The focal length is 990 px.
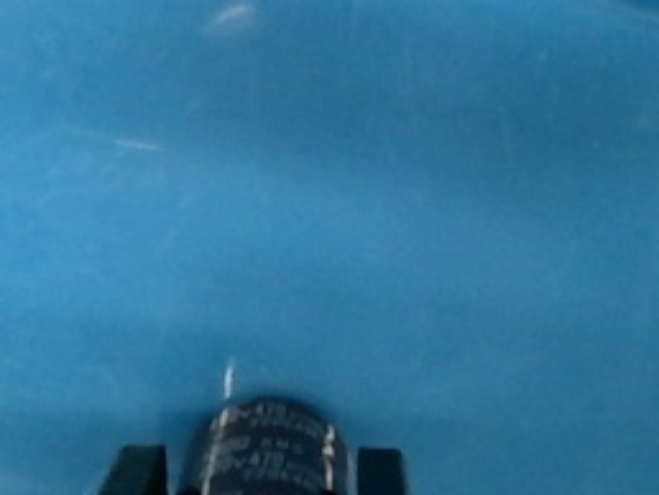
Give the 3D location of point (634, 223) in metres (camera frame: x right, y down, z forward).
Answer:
(0.051, -0.004, 0.167)

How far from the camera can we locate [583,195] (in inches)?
6.52

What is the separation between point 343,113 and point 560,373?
6.0 centimetres

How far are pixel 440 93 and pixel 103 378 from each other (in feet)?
0.248

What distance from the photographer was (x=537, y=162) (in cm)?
16.4

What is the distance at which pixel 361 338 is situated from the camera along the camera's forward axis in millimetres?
172

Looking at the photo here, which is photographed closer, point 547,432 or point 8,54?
point 8,54

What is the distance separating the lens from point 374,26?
15.6 centimetres

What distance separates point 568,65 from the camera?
15.9cm

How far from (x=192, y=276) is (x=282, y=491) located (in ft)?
0.137

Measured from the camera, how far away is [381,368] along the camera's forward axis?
17.4cm

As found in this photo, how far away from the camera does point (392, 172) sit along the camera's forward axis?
164 mm

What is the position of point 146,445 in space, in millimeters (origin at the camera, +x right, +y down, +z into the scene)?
(-30, 32, 165)

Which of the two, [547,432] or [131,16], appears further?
[547,432]

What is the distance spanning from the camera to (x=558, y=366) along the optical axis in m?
0.175

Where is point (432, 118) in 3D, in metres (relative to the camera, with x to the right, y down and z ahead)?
(0.017, -0.021, 0.161)

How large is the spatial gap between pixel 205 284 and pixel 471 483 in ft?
0.196

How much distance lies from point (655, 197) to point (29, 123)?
0.104 meters

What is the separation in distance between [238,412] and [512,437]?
49 millimetres

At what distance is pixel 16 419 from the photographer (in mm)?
175
